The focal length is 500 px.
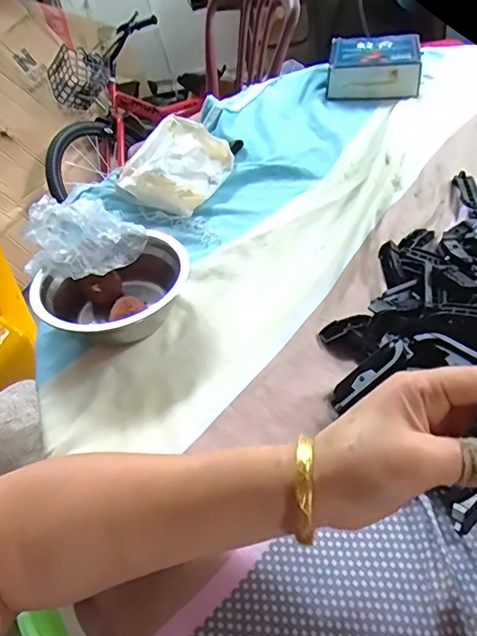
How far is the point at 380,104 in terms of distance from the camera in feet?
2.593

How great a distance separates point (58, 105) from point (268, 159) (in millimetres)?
1736

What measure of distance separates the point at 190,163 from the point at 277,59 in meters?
1.014

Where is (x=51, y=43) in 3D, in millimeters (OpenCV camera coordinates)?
(-810, -1191, 2167)

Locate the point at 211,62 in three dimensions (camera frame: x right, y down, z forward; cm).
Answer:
(-9.5, -88.3, 173.3)

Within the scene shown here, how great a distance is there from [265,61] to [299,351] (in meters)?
1.433

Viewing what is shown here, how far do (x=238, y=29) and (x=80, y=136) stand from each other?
73.0 centimetres

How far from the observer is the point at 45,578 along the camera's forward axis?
277 millimetres

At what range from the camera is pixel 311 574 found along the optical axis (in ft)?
0.968

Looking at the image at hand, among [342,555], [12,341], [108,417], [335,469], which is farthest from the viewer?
[12,341]

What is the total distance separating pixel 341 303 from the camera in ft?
1.502

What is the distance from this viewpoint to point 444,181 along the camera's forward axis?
59.9cm

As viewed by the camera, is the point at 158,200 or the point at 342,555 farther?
the point at 158,200

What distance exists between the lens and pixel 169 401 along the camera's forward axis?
39.7cm

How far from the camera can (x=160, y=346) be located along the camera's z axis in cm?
43.7

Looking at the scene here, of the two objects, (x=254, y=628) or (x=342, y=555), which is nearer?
(x=254, y=628)

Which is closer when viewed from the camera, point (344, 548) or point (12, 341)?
point (344, 548)

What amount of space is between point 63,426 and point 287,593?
204 mm

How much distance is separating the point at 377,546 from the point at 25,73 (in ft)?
7.203

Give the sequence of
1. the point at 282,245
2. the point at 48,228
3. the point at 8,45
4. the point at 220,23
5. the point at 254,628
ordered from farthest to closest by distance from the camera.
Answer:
the point at 8,45
the point at 220,23
the point at 282,245
the point at 48,228
the point at 254,628

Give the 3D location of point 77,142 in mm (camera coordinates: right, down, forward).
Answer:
(-630, -688, 1958)

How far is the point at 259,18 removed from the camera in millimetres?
1541

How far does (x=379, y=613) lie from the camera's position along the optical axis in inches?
11.00
